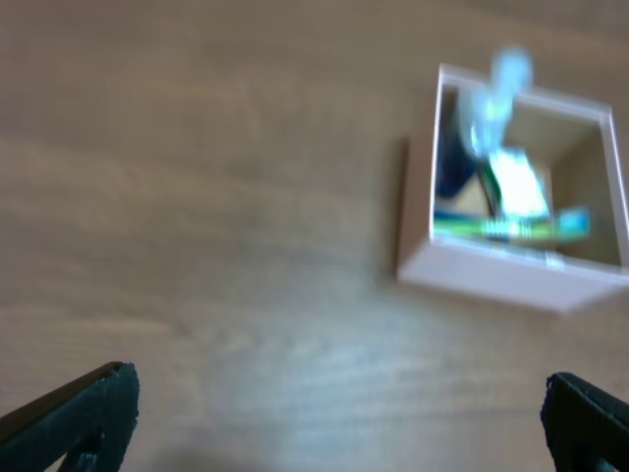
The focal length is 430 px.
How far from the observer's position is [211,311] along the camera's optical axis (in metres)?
0.400

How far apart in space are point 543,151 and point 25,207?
22.09 inches

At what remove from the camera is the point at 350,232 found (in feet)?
1.464

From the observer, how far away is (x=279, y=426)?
365 millimetres

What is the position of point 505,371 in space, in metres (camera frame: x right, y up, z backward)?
(0.186, -0.132, -0.402)

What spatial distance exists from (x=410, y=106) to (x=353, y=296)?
258 mm

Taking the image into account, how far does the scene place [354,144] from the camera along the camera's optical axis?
19.36 inches

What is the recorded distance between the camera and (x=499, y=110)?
36.7 centimetres

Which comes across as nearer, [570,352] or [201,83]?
[570,352]

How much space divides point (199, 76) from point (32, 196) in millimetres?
220

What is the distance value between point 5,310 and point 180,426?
18.5cm

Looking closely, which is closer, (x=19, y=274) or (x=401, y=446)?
(x=401, y=446)

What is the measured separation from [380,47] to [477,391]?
0.436m

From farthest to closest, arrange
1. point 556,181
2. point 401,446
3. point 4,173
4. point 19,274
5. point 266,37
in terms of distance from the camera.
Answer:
1. point 266,37
2. point 556,181
3. point 4,173
4. point 19,274
5. point 401,446

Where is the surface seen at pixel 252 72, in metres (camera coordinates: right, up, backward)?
(-0.075, 0.198, -0.520)

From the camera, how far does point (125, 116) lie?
47.7 cm

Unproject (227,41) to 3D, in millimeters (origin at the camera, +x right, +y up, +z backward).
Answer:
(-108, 243, -537)

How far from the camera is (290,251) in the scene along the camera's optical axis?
431 mm

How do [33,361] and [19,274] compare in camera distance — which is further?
[19,274]

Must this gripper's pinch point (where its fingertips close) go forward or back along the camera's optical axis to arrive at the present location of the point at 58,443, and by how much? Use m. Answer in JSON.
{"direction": "back", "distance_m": 0.022}

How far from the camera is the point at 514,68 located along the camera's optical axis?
1.109ft

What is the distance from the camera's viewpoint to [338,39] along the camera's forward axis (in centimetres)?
55.8

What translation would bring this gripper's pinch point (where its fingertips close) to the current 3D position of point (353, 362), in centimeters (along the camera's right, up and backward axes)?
(3.2, -8.3, -29.7)

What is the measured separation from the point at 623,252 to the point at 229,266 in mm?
363

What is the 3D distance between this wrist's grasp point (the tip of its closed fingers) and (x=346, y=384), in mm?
307

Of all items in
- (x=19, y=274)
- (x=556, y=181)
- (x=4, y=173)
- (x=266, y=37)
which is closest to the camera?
(x=19, y=274)

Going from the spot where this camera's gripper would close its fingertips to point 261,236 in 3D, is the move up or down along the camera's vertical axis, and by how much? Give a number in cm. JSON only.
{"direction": "up", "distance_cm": 3.3}
